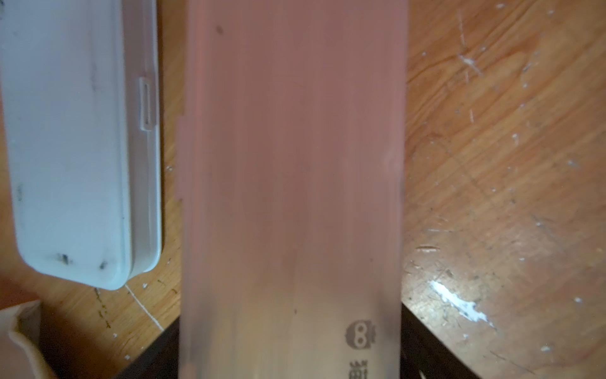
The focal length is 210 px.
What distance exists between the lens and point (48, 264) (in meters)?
0.133

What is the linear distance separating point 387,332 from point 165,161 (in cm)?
14.8

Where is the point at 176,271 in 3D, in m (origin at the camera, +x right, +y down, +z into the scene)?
(-0.082, 0.056, 0.146)

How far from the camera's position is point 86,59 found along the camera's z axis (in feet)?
0.362

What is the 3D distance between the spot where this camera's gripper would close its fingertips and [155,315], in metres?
0.126

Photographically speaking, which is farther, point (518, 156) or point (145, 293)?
point (145, 293)

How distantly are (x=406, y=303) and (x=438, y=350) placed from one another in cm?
4.7

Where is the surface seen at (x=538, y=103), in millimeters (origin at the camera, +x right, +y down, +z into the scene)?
(102, -32, 89)

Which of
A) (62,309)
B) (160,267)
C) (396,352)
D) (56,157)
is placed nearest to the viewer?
(396,352)

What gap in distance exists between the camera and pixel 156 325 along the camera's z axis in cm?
15.6

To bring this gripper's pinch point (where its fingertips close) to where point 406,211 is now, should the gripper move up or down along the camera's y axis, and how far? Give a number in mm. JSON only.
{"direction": "up", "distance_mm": 38}

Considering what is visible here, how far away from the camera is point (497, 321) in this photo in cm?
10.1

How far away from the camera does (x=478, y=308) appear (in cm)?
10.2

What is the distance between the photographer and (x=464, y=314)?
0.340ft

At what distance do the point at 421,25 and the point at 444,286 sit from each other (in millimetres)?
116

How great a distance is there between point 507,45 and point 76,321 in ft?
1.089

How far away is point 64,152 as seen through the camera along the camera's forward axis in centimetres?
12.0

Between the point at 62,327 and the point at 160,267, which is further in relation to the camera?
the point at 62,327

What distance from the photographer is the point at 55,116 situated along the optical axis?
119mm

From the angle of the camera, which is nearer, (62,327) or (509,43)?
(509,43)

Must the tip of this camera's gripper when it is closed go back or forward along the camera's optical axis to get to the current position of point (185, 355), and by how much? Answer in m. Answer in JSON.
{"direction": "back", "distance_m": 0.032}

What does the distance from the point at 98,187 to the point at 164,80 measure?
7.0 centimetres

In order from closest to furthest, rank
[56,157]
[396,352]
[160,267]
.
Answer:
[396,352]
[56,157]
[160,267]

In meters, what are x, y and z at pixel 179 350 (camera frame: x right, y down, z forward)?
(-0.035, 0.047, 0.064)

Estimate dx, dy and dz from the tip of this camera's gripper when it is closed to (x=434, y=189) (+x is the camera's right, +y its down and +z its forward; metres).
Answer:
(0.066, -0.049, 0.007)

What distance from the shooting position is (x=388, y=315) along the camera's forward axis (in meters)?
0.070

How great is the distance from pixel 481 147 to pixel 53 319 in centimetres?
33.5
